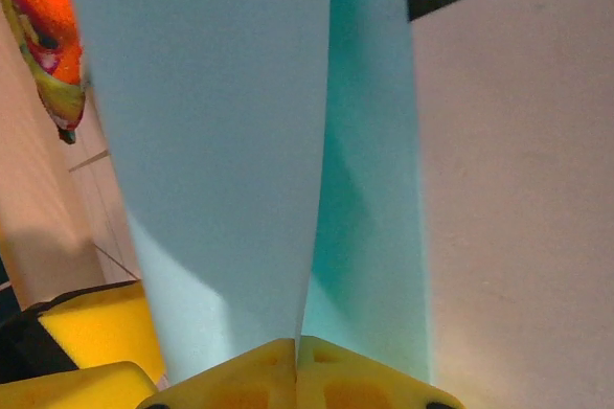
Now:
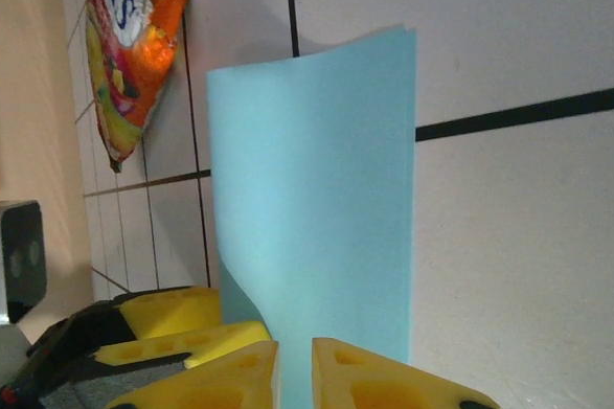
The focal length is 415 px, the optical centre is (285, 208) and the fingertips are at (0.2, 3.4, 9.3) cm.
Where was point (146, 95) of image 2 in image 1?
[67, 42]
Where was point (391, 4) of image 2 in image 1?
out of view
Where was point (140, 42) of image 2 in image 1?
out of view
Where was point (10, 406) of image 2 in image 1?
out of view
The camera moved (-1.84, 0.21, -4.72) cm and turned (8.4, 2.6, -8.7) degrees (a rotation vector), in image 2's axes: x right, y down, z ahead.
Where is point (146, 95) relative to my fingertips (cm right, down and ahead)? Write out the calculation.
Match in image 1: (67, 42)
Lens distortion: small
Corrected for the turn = (67, 42) rotated by (-8.4, -2.6, 8.7) degrees = (77, 75)
Parallax in x = 77 - 146 = -69 px
Pixels from centre = 77 - 285 = -208 px
Depth = (focal length × move right - pixels from centre × move ahead) / parallax = (415 × (-1.84) - (-208) × (-4.72)) / (-69) = (-763.6 - 981.76) / (-69) = -1745.36 / (-69) = 25.3 cm
Right of the camera = (x - centre x) × depth / focal length = (146 - 285) × 25.3 / 415 = -8.5 cm
Down from the camera = (y - centre y) × depth / focal length = (95 - 208) × 25.3 / 415 = -6.9 cm
From the fingertips = (right, down, depth) - fingertips = (-8.5, -6.9, 25.3) - (0.2, 3.4, 9.3) = (-8.7, -10.3, 16.0) cm
Between the fingers? no
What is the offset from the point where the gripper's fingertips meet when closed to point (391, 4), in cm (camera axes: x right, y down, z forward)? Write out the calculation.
Match in image 1: out of view, so can't triangulate
Depth ≈ 11.3 cm
Right of the camera = (x - centre x) × depth / focal length = (391 - 285) × 11.3 / 415 = 2.9 cm
Down from the camera = (y - centre y) × depth / focal length = (4 - 208) × 11.3 / 415 = -5.6 cm
From the fingertips = (right, down, depth) - fingertips = (2.9, -5.6, 11.3) - (0.2, 3.4, 9.3) = (2.7, -9.0, 2.0) cm
Between the fingers? no
